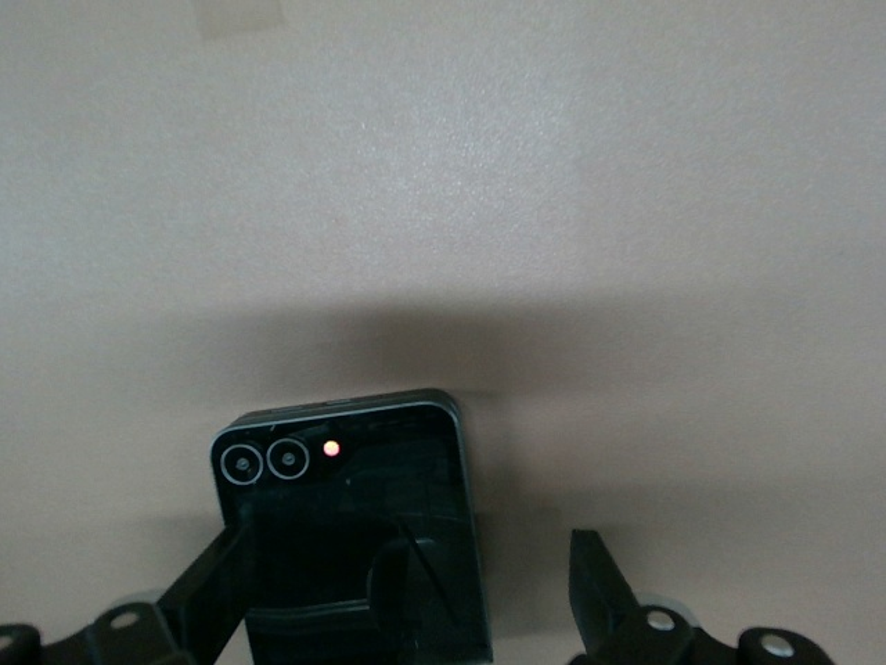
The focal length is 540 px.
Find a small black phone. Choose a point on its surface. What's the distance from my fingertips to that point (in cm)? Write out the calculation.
Where the fingertips would meet: pixel (413, 541), depth ≈ 16.4 cm
Small black phone: pixel (349, 491), depth ≈ 14.3 cm
Ahead = object depth - fingertip depth = 14.3 - 16.4 = -2.1 cm
Right of the fingertips ≈ -1.6 cm
Down from the fingertips ≈ -2.2 cm
Distance = sqrt(ahead^2 + right^2 + down^2) = sqrt((-2.1)^2 + (-1.6)^2 + (-2.2)^2) = 3.4 cm
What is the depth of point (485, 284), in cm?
15.3
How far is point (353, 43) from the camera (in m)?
0.14
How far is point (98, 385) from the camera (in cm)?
15.8
